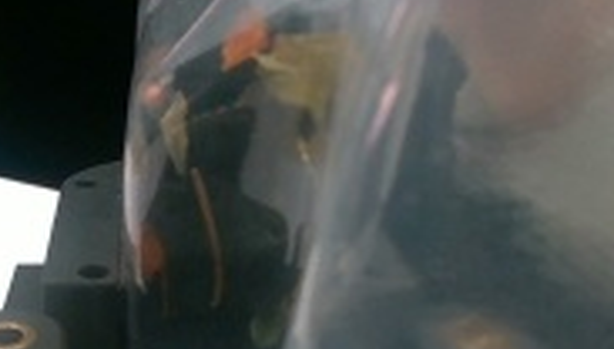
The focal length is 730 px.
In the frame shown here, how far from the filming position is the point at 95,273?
3.47 inches

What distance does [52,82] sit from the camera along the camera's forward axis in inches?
43.07

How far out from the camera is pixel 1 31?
43.15 inches

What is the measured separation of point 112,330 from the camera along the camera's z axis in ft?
0.271

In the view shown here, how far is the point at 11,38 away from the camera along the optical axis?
1095 millimetres

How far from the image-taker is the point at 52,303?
8.2 cm
